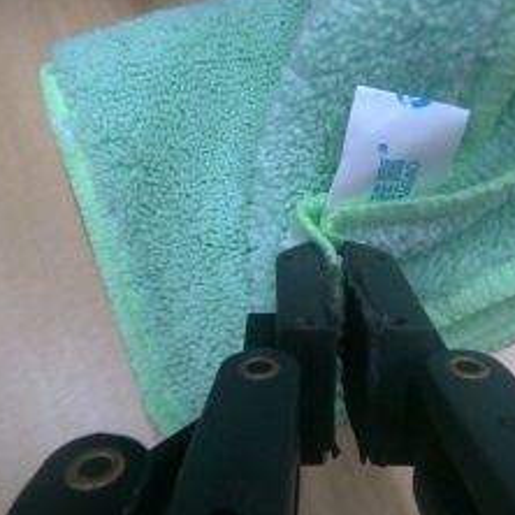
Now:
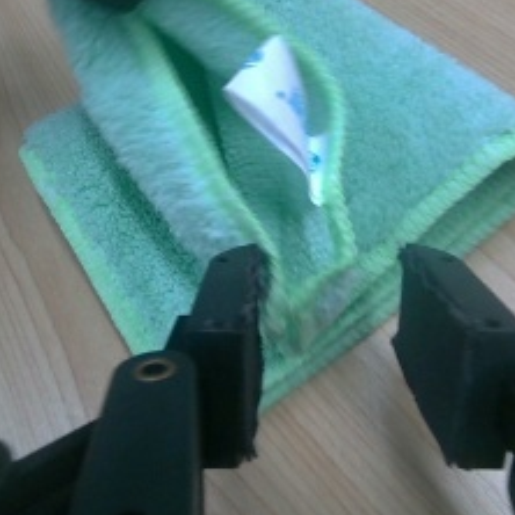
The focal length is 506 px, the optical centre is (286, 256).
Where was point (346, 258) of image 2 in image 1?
moved
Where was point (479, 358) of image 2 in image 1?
on the gripper
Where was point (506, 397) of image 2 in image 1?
on the gripper
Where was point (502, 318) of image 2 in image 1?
on the gripper
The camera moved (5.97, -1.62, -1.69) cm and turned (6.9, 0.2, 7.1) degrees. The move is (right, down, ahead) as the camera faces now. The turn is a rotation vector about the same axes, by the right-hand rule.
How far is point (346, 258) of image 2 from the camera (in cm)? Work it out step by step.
Match in image 1: it moved, so can't triangulate
Depth ≈ 11.6 cm
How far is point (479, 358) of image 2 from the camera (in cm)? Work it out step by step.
Match in image 1: it moves with the camera, so can't triangulate
Depth ≈ 7.2 cm
